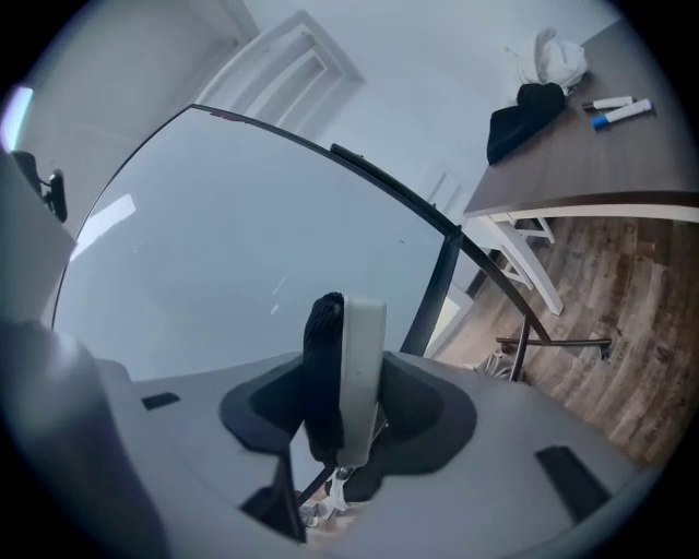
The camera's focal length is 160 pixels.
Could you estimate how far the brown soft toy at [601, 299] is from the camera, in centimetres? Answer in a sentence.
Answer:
The camera can't see the brown soft toy from here.
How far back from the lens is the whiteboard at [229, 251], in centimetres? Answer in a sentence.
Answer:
The camera is 23.2 centimetres from the whiteboard at [229, 251].
